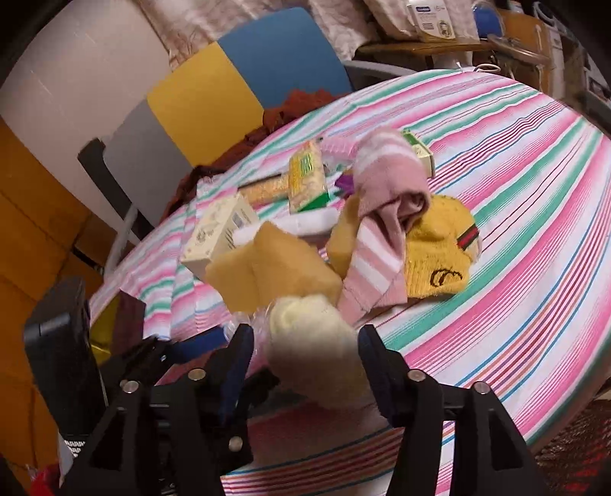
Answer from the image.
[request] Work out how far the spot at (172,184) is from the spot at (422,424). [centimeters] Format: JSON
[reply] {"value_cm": 112.0}
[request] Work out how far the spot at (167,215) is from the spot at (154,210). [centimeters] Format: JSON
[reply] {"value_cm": 45.7}
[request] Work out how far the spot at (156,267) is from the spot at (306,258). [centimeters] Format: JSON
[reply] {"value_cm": 35.5}
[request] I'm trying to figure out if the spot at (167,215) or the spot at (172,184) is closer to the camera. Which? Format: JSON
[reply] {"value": "spot at (167,215)"}
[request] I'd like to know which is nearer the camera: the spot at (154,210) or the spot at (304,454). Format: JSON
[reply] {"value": "spot at (304,454)"}
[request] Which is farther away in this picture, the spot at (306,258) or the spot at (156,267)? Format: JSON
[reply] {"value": "spot at (156,267)"}
